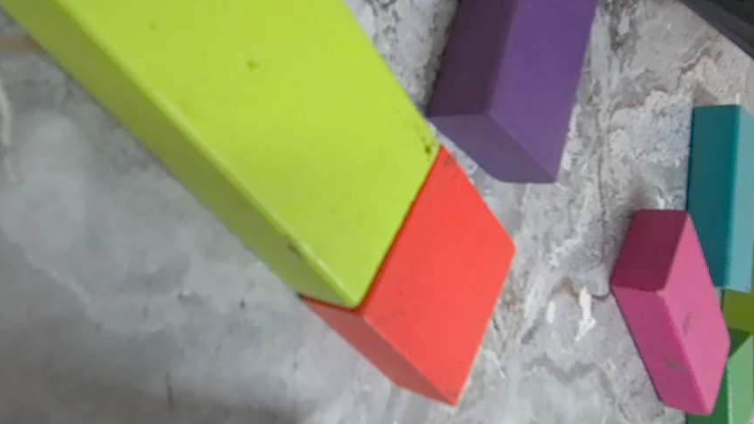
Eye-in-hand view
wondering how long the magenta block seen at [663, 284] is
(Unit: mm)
Around 64 millimetres long.
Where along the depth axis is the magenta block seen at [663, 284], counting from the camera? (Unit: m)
Roughly 0.160 metres.
